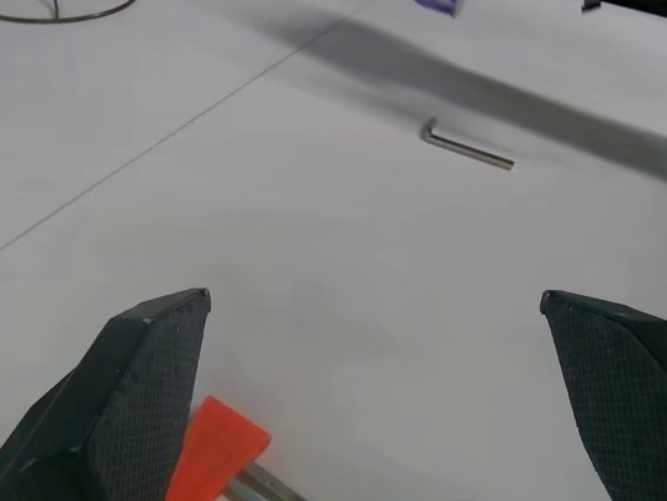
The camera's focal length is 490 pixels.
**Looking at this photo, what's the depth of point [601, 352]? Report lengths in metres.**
0.082 m

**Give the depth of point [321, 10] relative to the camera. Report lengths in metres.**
0.505 m

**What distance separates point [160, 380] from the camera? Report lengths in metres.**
0.075 m

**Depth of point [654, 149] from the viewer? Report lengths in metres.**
0.381 m

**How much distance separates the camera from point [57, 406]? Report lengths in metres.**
0.060 m

